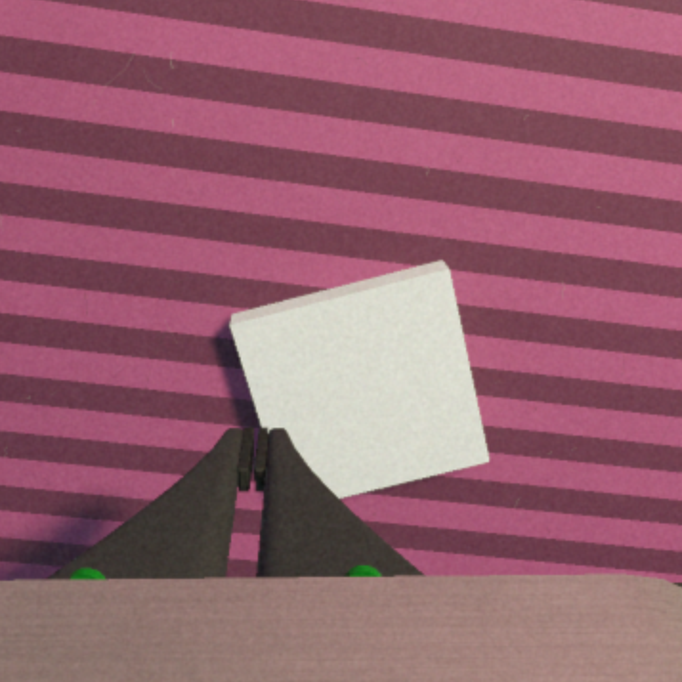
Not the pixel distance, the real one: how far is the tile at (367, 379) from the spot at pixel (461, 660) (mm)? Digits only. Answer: 137
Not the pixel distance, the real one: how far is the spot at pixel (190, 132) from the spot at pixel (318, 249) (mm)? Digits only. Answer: 48
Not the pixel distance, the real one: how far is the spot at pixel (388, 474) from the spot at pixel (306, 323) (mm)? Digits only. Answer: 55
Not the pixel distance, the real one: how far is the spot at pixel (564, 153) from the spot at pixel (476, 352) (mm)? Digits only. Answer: 63
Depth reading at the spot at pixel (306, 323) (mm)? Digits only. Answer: 203
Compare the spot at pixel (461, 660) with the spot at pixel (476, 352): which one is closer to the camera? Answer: spot at pixel (461, 660)
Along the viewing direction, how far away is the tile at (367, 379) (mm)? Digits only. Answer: 211
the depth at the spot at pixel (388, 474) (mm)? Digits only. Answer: 224
